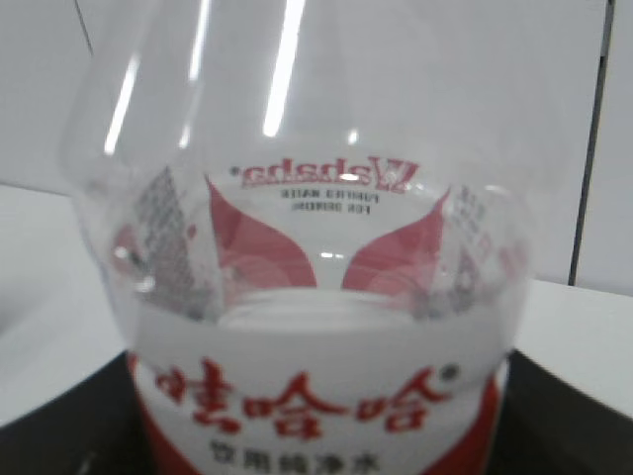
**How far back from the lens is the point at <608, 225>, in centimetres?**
about 29.5 cm

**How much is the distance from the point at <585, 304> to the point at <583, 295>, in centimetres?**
about 0.9 cm

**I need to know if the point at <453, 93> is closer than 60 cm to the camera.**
yes

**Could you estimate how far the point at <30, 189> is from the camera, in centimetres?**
about 60.1 cm

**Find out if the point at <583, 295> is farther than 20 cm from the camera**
yes

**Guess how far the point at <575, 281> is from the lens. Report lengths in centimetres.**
about 32.3 cm

